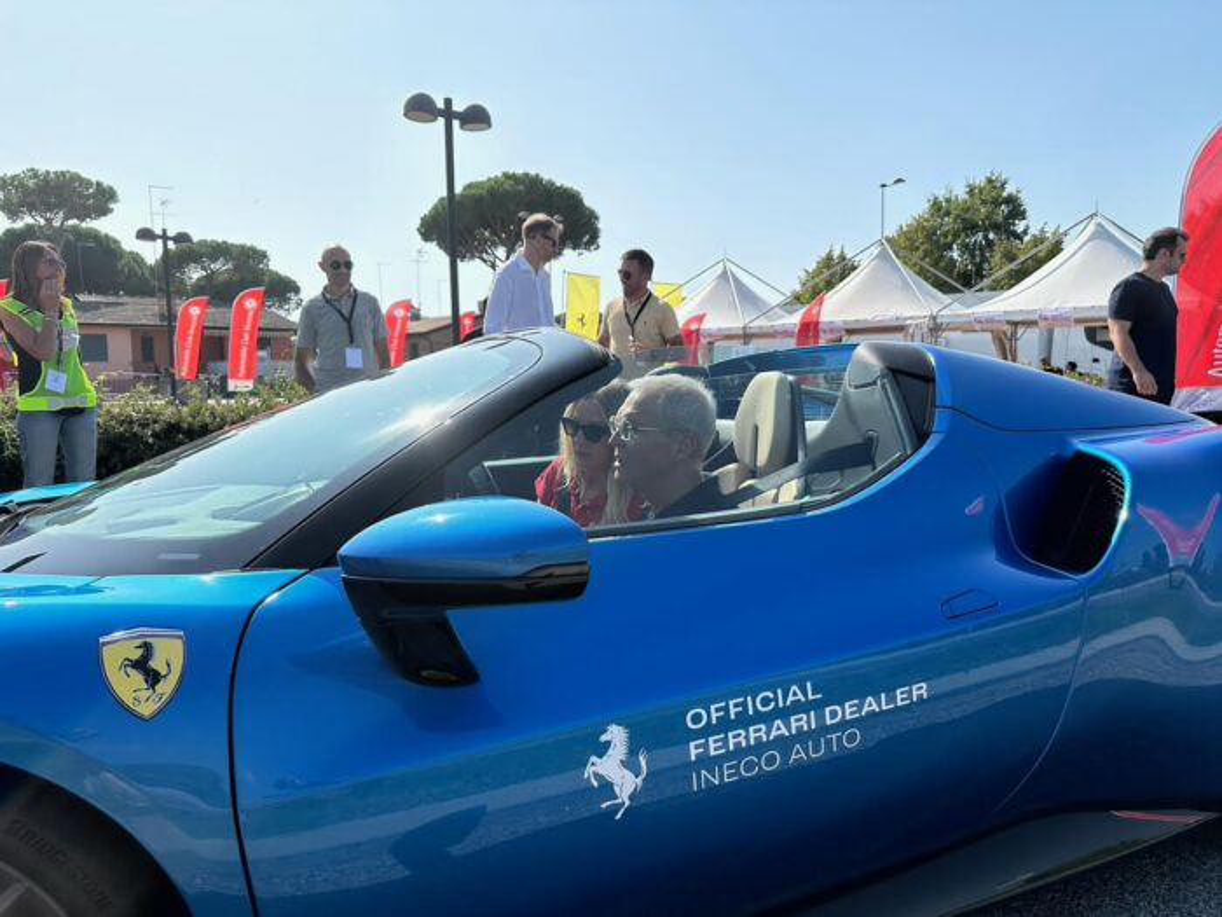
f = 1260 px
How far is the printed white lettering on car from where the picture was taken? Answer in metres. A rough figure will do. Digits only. 1.9
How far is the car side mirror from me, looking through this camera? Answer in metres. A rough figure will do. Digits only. 1.7
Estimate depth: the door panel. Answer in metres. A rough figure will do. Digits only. 1.9
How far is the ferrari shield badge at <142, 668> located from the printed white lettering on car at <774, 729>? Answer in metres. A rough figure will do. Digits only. 0.9
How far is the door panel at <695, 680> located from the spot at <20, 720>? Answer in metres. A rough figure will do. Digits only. 0.9
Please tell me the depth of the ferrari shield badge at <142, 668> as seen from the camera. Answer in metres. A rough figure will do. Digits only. 1.7
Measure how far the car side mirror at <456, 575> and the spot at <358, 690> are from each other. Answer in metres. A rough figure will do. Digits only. 0.2
